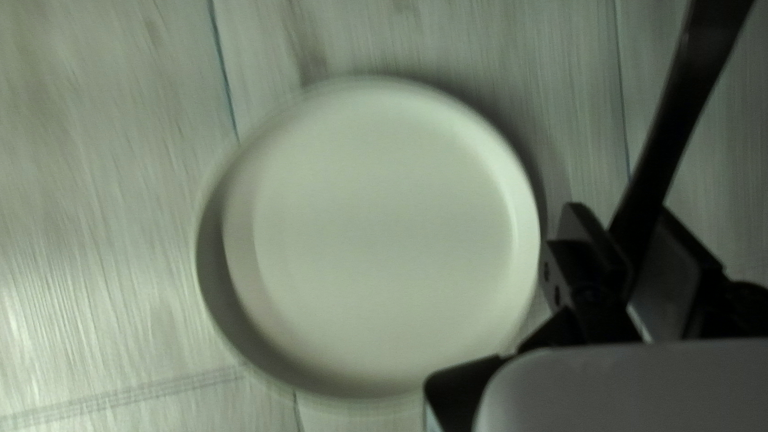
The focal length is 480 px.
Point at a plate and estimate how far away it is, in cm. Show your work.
Location: (380, 239)
Opposite edges: (235, 292), (523, 167)
Size in the image = √((523 − 235)² + (292 − 167)²) = 314 px
Physical size ≈ 23.1 cm
Depth = focal length × physical size ÷ size in the image = 480 × 23.1 ÷ 314 = 35.3 cm
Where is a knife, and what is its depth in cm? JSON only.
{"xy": [683, 114], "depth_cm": 11.2}
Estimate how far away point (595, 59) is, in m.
0.384
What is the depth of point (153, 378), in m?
0.347
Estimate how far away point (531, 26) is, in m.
0.370
